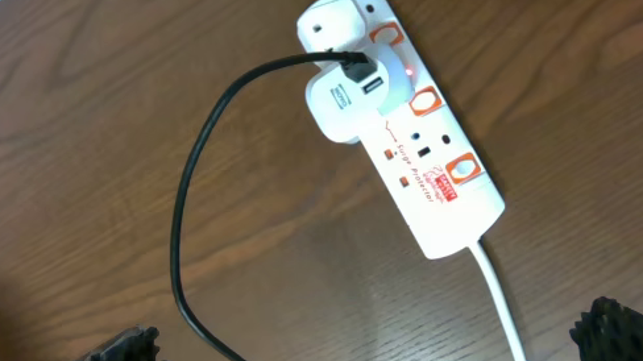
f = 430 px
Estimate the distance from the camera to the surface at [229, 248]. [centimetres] Roughly 37.1 cm.
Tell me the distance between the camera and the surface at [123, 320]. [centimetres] Roughly 41.0 cm.
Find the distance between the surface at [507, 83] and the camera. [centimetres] Roughly 29.9 cm.
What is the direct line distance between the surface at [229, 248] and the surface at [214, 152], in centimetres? Roughly 8.3 cm.
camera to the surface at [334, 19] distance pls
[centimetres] Roughly 30.8 cm.
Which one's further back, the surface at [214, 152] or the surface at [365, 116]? The surface at [214, 152].
